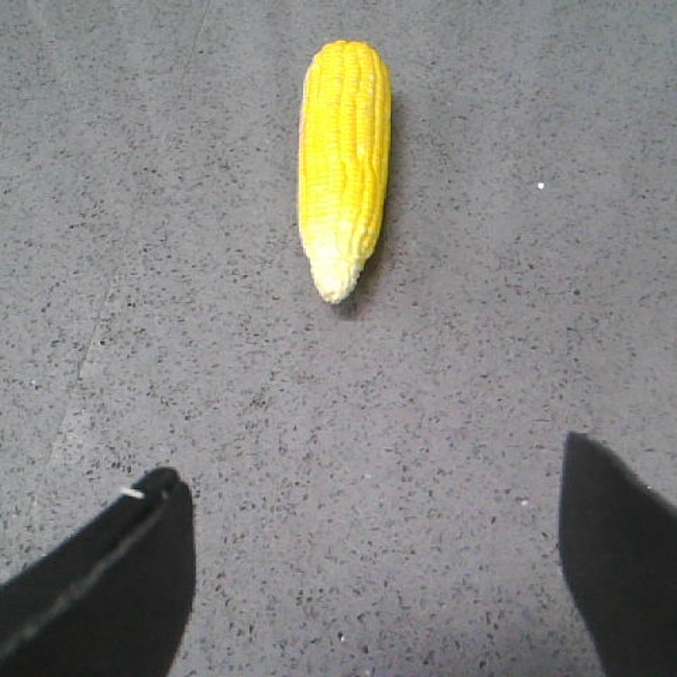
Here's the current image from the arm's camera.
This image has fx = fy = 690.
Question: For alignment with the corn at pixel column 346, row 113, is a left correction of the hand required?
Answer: yep

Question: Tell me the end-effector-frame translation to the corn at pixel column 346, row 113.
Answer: left by 17 mm, up by 45 mm and forward by 286 mm

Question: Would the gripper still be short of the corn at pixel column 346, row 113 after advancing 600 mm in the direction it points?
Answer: nope

